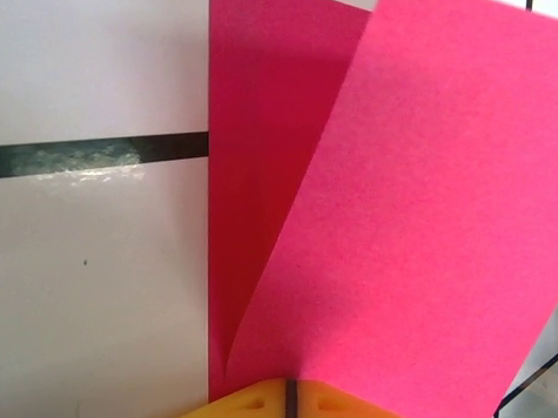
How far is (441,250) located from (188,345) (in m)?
0.046

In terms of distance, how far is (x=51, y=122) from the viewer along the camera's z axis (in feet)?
0.200

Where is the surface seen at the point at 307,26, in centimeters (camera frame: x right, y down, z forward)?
(0.5, -3.3, 8.5)

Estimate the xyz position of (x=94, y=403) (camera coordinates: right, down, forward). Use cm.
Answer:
(-2.8, 2.9, 6.9)

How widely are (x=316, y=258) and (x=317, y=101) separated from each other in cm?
3.0

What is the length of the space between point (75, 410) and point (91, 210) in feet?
0.098

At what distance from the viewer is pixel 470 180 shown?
0.076m

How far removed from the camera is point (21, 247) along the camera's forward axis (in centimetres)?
6.0

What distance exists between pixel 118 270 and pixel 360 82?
0.046 m

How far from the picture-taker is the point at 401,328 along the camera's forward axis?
8.5 centimetres

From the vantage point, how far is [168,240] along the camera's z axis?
0.241ft

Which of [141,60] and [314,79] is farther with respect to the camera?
[314,79]

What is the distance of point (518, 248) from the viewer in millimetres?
83

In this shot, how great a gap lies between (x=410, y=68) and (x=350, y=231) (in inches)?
1.07

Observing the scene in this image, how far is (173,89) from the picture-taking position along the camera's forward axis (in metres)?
0.071

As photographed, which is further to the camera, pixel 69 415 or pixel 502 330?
pixel 502 330

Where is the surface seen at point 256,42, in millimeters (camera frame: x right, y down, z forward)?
(-4, -28, 79)

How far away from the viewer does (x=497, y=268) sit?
8.3 centimetres

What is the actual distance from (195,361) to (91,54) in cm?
5.1

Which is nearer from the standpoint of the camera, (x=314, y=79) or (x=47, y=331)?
(x=47, y=331)

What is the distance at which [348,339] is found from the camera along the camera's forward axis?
0.084 meters
